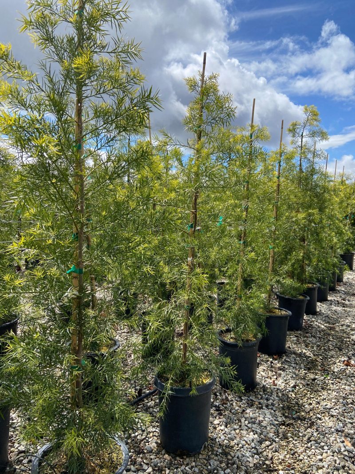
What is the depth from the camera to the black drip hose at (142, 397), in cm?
302.1
